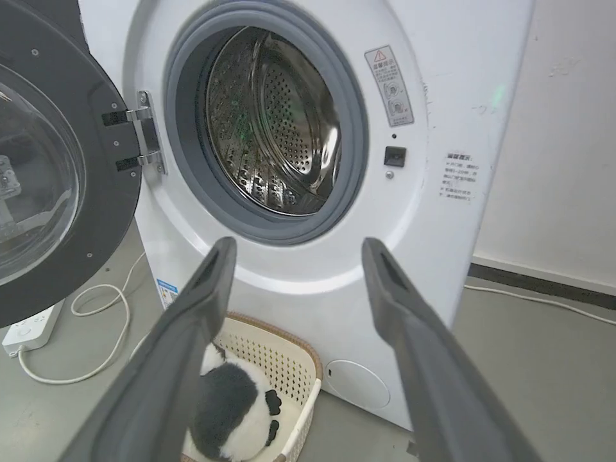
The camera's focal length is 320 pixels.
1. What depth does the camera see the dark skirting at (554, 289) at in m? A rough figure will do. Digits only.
0.84
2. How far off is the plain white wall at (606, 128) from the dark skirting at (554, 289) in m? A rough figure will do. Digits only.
0.40
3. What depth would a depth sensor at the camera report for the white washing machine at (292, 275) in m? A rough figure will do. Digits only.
0.51
